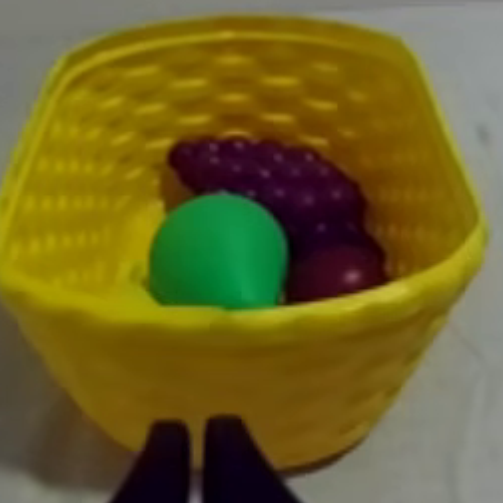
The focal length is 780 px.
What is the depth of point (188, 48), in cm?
41.5
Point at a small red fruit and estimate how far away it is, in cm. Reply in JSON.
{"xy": [336, 268], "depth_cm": 33.9}
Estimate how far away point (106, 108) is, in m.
0.420
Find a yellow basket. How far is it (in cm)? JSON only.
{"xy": [106, 306], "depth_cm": 23.8}
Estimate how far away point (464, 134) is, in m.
0.471
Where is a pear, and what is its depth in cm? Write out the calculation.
Location: (218, 252)
Endpoints: (151, 247), (287, 252)
Size in pixels = sqrt((287 - 151)**2 + (252 - 247)**2) = 136 px
Physical size ~ 6.1 cm
Distance = focal length * physical size / size in pixels = 780 * 6.1 / 136 = 35.0 cm
